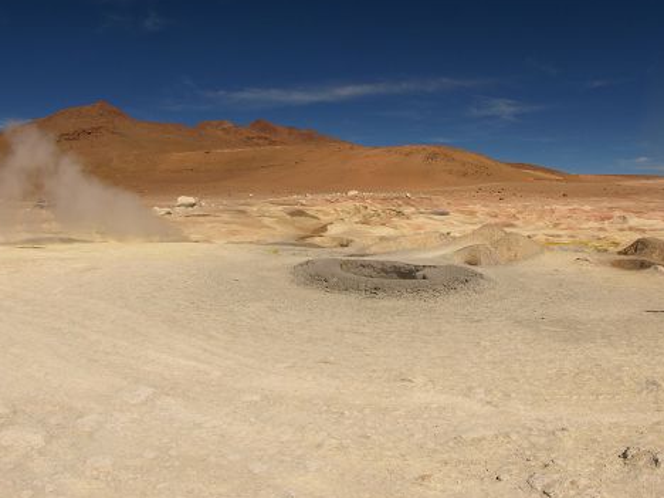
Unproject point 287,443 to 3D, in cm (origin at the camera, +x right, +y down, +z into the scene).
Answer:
(-29, 131, 465)

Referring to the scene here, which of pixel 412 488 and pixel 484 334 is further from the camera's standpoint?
pixel 484 334

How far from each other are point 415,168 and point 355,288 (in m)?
55.7

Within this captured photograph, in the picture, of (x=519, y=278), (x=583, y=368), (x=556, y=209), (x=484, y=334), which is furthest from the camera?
(x=556, y=209)

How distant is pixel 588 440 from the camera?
4590 mm

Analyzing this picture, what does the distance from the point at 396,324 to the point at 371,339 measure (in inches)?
33.4

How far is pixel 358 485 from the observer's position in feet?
13.3

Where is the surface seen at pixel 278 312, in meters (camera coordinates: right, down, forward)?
(-0.68, 0.82, 8.86)

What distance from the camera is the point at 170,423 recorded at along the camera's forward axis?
4982 mm

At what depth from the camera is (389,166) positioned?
65.2 m

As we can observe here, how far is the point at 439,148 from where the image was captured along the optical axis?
252 ft

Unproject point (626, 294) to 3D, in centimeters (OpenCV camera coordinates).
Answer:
(450, 70, 991)

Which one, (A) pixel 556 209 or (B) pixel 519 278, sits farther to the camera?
(A) pixel 556 209

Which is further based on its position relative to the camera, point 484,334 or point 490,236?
point 490,236

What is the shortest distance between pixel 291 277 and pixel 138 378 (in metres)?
5.19

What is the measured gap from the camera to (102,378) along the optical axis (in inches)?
236

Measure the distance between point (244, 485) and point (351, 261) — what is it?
826 cm

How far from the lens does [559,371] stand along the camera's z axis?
620cm

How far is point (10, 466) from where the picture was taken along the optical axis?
4251mm

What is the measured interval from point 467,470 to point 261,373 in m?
2.54

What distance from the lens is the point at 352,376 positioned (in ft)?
20.3

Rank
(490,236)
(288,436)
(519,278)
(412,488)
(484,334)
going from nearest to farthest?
(412,488) → (288,436) → (484,334) → (519,278) → (490,236)

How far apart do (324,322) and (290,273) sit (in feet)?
10.2
